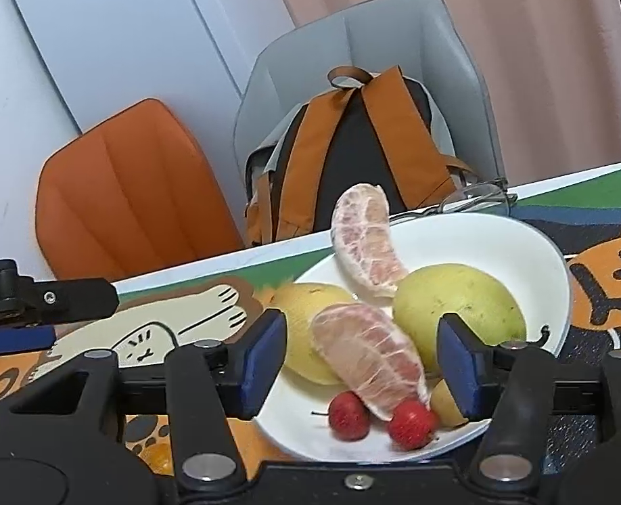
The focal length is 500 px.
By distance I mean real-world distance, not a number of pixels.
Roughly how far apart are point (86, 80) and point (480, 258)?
1169 mm

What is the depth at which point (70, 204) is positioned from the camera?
3.725 feet

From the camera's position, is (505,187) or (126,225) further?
(126,225)

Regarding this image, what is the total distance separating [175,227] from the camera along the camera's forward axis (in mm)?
1167

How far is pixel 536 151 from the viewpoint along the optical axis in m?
1.451

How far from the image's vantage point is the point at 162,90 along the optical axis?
1130 millimetres

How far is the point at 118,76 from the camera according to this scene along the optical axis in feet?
3.711

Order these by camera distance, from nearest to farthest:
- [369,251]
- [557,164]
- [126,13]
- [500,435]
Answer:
[500,435], [369,251], [126,13], [557,164]

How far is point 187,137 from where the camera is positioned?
107.2 cm

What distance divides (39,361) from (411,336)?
1.664 ft

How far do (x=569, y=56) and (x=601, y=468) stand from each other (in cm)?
151.4

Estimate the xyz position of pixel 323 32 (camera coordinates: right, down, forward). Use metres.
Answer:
(0.017, -0.391, 0.840)

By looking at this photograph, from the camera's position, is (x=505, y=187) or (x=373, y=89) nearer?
(x=505, y=187)

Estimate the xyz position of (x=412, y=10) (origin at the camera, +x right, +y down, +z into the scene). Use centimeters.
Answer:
(15.6, -37.5, 70.9)

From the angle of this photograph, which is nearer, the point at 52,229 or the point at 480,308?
the point at 480,308

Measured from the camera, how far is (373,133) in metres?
0.703

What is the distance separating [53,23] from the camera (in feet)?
3.558

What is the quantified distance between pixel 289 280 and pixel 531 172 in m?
1.287

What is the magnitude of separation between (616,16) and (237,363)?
1542 millimetres

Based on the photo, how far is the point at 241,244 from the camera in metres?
1.147

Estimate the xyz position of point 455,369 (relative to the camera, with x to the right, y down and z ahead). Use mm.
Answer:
(32, 27, 108)

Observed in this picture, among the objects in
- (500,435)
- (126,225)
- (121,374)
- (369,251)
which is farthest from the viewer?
(126,225)

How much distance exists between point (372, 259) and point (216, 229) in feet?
2.652
